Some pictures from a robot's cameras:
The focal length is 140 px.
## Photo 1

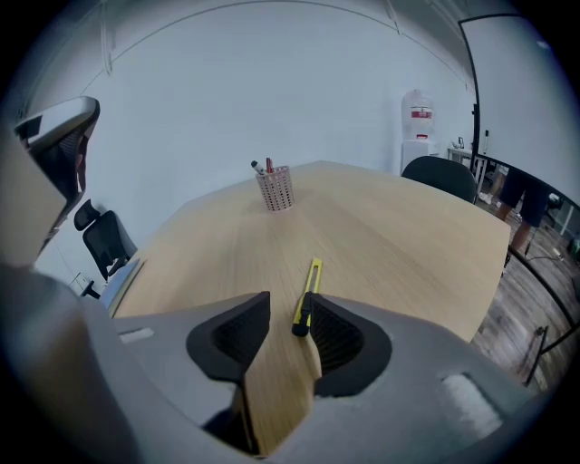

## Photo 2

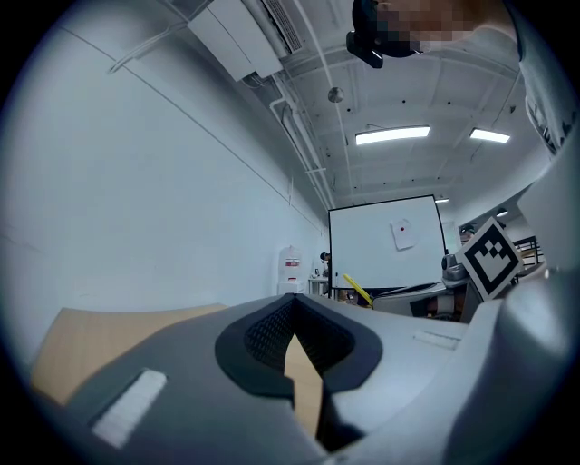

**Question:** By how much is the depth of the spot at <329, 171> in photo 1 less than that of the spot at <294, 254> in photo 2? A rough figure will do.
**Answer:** 120 centimetres

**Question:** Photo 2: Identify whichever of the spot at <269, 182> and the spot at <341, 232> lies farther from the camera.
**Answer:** the spot at <269, 182>

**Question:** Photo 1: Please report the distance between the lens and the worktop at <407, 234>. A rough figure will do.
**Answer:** 17 centimetres

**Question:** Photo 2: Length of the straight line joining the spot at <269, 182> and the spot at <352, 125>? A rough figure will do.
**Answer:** 193 centimetres

